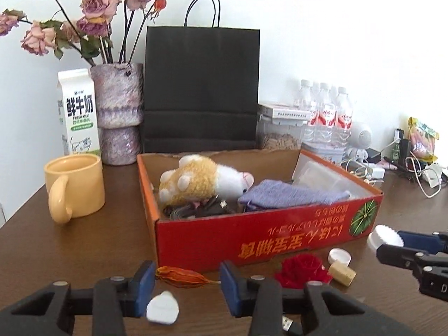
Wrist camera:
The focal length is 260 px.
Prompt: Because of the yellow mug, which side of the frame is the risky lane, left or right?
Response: left

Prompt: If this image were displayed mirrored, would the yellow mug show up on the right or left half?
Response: right

